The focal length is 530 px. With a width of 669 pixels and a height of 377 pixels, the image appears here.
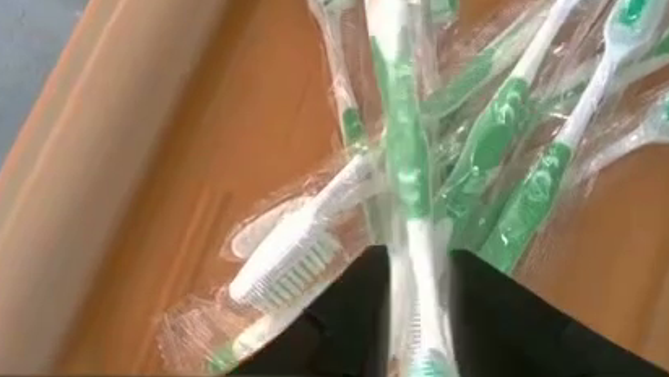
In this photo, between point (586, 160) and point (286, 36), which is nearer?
point (586, 160)

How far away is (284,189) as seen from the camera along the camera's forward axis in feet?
0.577

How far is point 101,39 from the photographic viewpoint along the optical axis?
143 mm

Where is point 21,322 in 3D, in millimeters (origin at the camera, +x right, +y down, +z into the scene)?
(-82, 35, 144)

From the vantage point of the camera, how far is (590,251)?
164 millimetres

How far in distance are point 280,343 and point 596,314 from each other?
13.1 cm

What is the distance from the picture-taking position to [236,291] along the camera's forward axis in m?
0.146

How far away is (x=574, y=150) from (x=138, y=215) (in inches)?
5.39

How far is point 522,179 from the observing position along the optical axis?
14.9cm

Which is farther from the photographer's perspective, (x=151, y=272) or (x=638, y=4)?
(x=151, y=272)

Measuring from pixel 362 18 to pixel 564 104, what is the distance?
72mm

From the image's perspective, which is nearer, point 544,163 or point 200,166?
point 544,163

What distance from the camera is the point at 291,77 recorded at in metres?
0.183

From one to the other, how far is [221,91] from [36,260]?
0.253 ft

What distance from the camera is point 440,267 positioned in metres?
0.140

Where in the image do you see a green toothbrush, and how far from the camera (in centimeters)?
(401, 202), 14.1 centimeters

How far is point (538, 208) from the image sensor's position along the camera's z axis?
14.5cm

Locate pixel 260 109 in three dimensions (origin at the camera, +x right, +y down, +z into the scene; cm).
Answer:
(-2.5, -2.7, 18.3)
